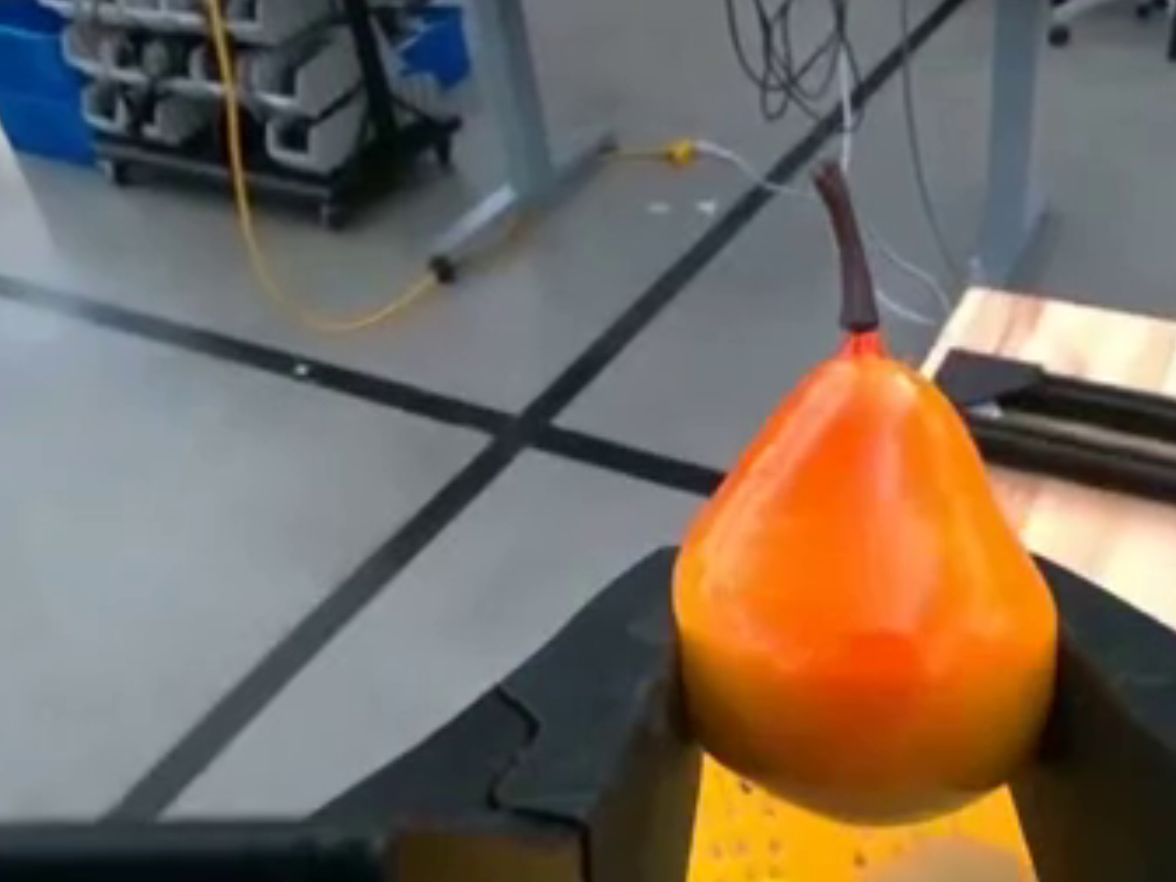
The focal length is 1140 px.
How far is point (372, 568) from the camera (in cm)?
184.3
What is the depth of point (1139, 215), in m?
2.579
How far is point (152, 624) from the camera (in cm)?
177.5
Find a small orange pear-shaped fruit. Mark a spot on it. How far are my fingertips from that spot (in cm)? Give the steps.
Where the fingertips would meet: pixel (853, 611), depth ≈ 11.0 cm
Small orange pear-shaped fruit: pixel (866, 614), depth ≈ 7.5 cm
Forward = object depth − fingertip depth = 7.5 − 11.0 = -3.5 cm
Right of the fingertips ≈ -0.2 cm
Down from the fingertips ≈ -0.6 cm
Total distance = √(forward² + right² + down²) = √((-3.5)² + (-0.2)² + (-0.6)²) = 3.6 cm
